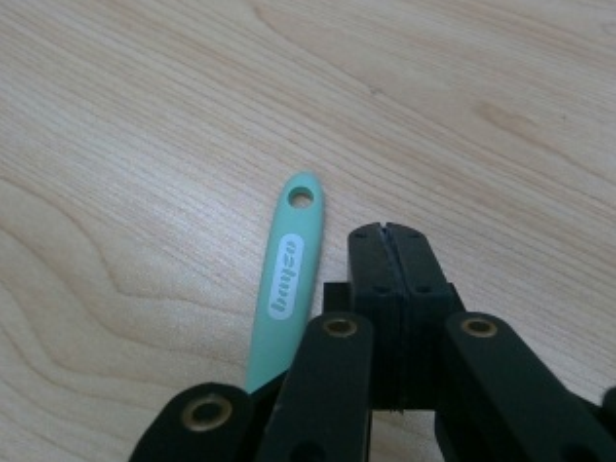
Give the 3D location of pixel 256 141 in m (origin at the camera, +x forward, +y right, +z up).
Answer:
(0.142, -0.017, 0.029)

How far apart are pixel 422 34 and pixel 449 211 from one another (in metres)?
0.070

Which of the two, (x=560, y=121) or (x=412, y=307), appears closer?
(x=412, y=307)

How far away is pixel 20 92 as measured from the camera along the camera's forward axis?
0.508 ft

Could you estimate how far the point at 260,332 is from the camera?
11.5cm

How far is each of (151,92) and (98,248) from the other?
2.23 inches

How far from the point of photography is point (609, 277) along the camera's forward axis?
11.8cm

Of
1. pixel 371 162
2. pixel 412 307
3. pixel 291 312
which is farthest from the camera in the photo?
pixel 371 162

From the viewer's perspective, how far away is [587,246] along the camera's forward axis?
12.1cm

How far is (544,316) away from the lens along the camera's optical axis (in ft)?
0.380

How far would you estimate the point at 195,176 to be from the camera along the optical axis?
0.456 ft

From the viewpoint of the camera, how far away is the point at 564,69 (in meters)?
0.142

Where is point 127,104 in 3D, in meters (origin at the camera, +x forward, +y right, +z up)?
(0.150, -0.061, 0.043)

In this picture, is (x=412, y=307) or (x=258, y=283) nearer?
(x=412, y=307)

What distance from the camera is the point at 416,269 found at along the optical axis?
83mm

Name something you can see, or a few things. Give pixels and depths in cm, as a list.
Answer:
- mint-green utensil handle [287,281]: 11.8 cm

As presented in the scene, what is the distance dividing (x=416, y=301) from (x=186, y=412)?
0.041 m

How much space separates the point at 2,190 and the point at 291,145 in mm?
92
